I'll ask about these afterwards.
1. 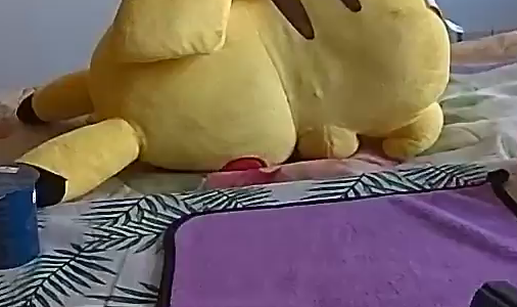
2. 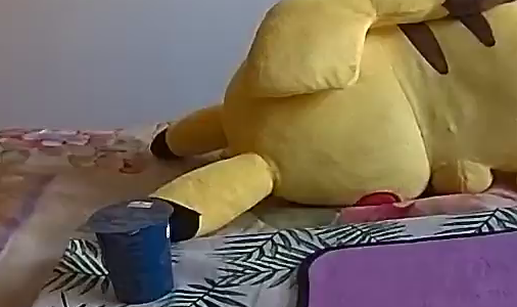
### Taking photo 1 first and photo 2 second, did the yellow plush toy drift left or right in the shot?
right

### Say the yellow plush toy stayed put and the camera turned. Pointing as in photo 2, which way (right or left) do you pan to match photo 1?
right

